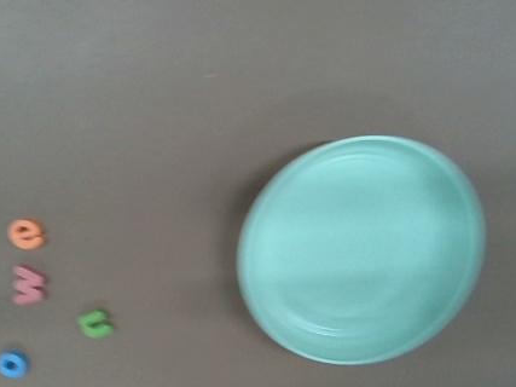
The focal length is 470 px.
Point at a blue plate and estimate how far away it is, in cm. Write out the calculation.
Pixel: (361, 248)
Endpoints: (238, 250), (482, 250)
Size in pixels = 482 − 238 = 244 px
Actual size ≈ 20.5 cm
Depth = focal length × actual size ÷ size in pixels = 470 × 20.5 ÷ 244 = 39.5 cm
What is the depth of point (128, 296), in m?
0.418
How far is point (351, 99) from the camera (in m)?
0.369
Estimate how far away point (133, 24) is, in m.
0.349
